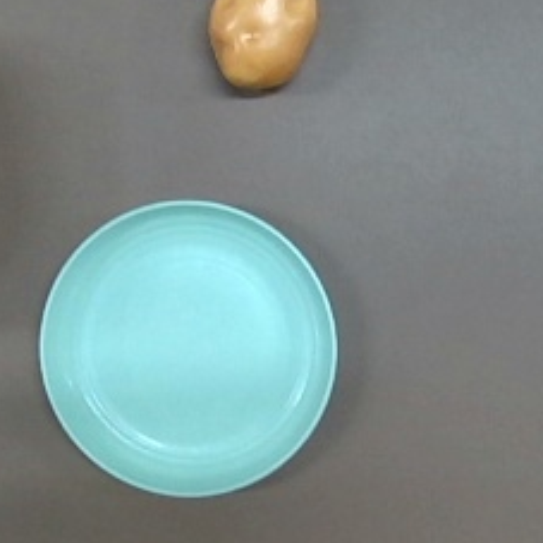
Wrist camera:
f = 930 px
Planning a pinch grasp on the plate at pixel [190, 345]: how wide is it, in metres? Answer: 0.201 metres
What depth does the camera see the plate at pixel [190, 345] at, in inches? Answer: 24.8 inches
